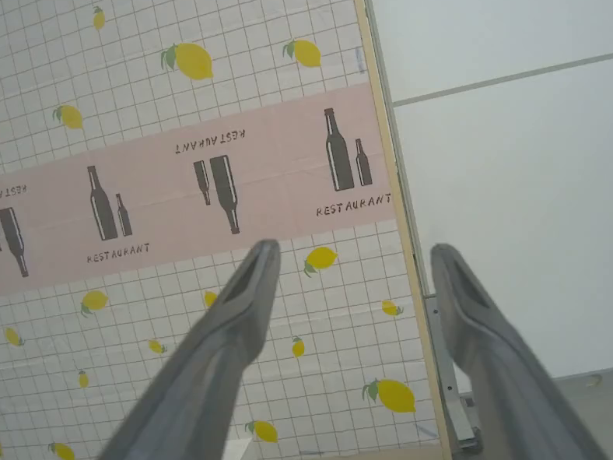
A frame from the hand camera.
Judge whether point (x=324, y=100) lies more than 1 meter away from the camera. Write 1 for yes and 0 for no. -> 0
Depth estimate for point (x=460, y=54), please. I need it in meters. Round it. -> The camera sees point (x=460, y=54) at a depth of 0.96 meters.
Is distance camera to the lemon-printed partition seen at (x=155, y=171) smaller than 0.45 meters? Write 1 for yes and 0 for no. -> 0
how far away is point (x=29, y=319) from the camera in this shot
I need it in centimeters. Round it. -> The distance between the lens and point (x=29, y=319) is 108 centimeters.
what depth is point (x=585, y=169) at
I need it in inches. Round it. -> The camera is separated from point (x=585, y=169) by 36 inches.
